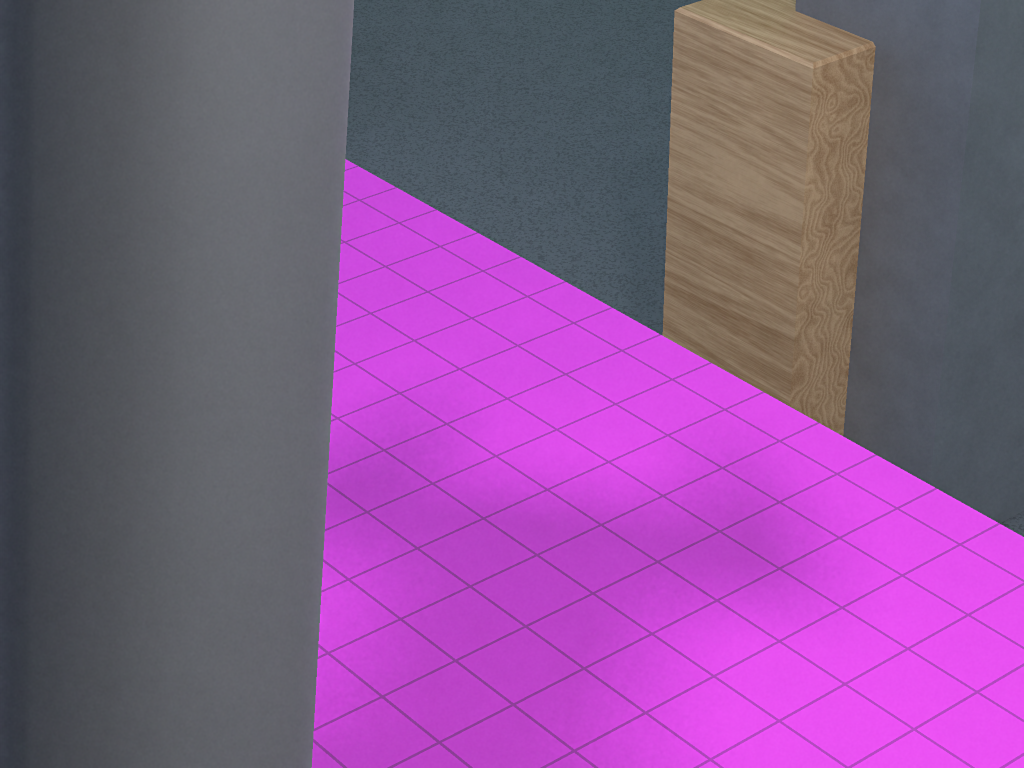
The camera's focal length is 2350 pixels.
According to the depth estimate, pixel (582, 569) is 95.5 cm from the camera.
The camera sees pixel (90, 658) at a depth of 41.1 cm.
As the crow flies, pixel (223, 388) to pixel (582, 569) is 56.9 cm.
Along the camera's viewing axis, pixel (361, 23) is 395.9 cm out.
